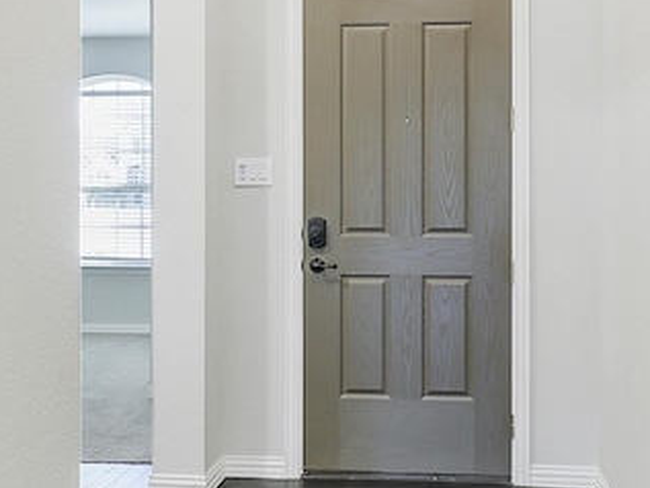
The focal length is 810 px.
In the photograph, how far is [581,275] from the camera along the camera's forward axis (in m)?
3.01

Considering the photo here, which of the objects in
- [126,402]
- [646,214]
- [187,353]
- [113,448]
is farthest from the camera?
[126,402]

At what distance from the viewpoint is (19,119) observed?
1.73 m

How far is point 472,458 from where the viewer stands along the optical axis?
3.14 meters

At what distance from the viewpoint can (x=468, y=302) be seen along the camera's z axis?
311 centimetres

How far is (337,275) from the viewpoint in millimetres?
3184

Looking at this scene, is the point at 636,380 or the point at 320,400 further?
the point at 320,400

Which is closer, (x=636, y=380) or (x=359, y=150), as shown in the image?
(x=636, y=380)

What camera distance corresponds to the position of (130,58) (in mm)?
6991

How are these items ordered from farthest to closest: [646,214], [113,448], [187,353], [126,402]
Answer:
[126,402]
[113,448]
[187,353]
[646,214]

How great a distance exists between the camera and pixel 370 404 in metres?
3.20

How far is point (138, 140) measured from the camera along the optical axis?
278 inches

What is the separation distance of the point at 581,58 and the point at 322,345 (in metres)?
1.48

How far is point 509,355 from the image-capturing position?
309 cm

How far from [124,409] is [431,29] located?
101 inches

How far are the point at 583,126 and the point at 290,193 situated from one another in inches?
45.5

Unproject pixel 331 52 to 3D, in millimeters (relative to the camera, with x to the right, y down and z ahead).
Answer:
(26, -749, 3114)

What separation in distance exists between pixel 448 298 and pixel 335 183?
624mm

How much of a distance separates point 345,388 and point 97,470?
105 centimetres

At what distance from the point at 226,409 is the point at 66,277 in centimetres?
144

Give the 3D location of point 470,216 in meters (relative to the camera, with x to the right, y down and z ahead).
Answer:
(0.56, -0.11, 3.08)

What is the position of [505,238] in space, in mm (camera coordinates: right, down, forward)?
(694, -21, 3060)

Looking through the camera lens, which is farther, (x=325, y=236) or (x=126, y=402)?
(x=126, y=402)
